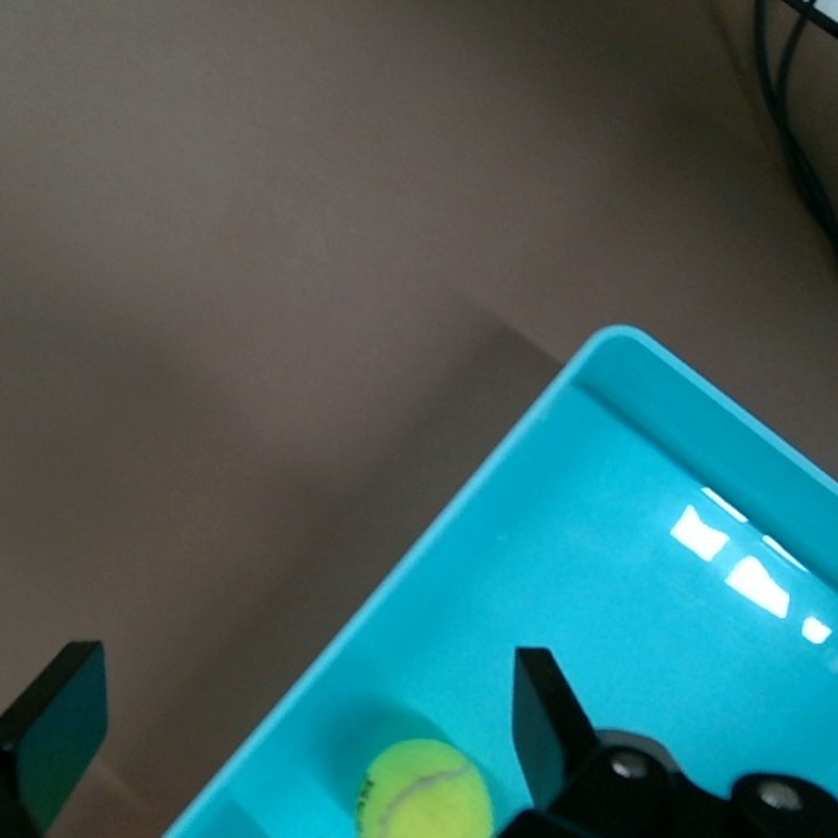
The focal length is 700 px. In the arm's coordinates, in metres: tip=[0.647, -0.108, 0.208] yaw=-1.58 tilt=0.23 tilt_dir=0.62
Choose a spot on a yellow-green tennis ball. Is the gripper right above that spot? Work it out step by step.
Yellow-green tennis ball: at (422, 792)
Where the gripper would land: (391, 544)
Gap right in the picture ~ 0.018 m
Gap up in the picture ~ -0.105 m
Picture right, in the arm's axes = (cos(yaw), sin(yaw)) = (cos(-1.58), sin(-1.58)) = (-0.009, -1.000)
Picture up, in the arm's axes = (-sin(yaw), cos(yaw)) = (1.000, -0.009)
Move = gap right * picture right + gap up * picture up = 0.018 * (-0.009, -1.000) + (-0.105) * (1.000, -0.009) = (-0.105, -0.017) m
Target = tip + move = (0.647, -0.108) + (-0.105, -0.017) = (0.542, -0.125) m
Distance to move = sqrt((-0.105)**2 + (-0.017)**2) = 0.106 m
Lined up (within 0.02 m)? 0.106 >= 0.02, so no
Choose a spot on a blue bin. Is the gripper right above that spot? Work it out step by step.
Blue bin: at (727, 608)
Where the gripper would land: (391, 544)
Gap right in the picture ~ 0.172 m
Gap up in the picture ~ -0.031 m
Picture right, in the arm's axes = (cos(yaw), sin(yaw)) = (cos(-1.58), sin(-1.58)) = (-0.009, -1.000)
Picture up, in the arm's axes = (-sin(yaw), cos(yaw)) = (1.000, -0.009)
Move = gap right * picture right + gap up * picture up = 0.172 * (-0.009, -1.000) + (-0.031) * (1.000, -0.009) = (-0.033, -0.172) m
Target = tip + move = (0.647, -0.108) + (-0.033, -0.172) = (0.614, -0.280) m
Distance to move = sqrt((-0.033)**2 + (-0.172)**2) = 0.175 m
Lined up (within 0.02 m)? 0.175 >= 0.02, so no
